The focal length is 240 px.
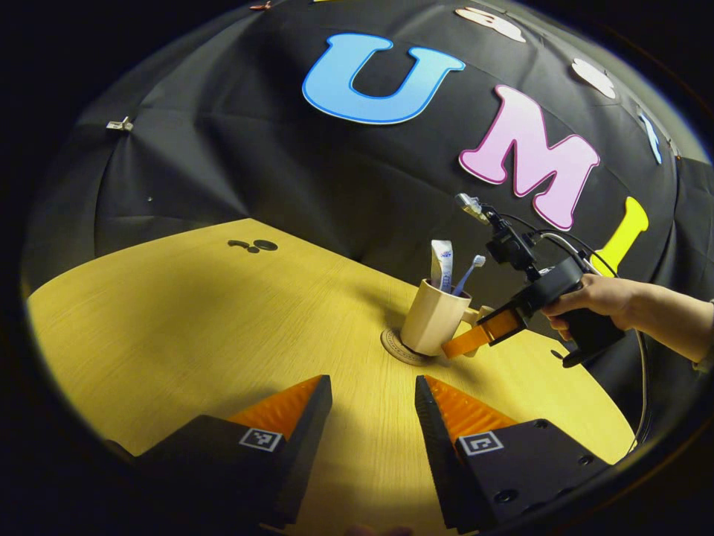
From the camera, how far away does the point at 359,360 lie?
27.0 centimetres

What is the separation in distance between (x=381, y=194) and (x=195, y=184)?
471 mm

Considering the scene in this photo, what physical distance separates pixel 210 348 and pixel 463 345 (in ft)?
0.972

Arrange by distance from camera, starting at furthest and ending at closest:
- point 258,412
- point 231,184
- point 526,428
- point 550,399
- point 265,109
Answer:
point 231,184, point 265,109, point 550,399, point 258,412, point 526,428

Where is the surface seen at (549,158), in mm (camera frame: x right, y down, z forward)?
(423, -287, 349)

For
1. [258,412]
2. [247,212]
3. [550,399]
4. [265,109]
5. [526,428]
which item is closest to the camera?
[526,428]

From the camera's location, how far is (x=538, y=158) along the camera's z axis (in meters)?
0.356

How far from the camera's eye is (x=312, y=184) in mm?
501

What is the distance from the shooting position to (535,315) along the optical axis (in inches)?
21.85

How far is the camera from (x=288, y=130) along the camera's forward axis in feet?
1.422

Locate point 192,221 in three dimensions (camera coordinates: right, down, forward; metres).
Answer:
(-0.441, -0.141, 0.512)

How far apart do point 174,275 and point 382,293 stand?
382 mm

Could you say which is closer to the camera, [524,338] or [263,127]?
[263,127]

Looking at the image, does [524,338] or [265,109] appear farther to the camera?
[524,338]

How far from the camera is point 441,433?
7.5cm

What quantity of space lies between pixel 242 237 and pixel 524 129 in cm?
66.8

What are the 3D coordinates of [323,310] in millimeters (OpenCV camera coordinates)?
(-50, 71, 344)

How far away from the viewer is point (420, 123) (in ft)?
1.252

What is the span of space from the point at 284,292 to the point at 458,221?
15.25 inches

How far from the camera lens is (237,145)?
456 millimetres

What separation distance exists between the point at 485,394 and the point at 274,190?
0.623 meters

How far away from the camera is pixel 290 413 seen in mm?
95

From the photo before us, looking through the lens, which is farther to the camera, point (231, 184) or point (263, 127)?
point (231, 184)
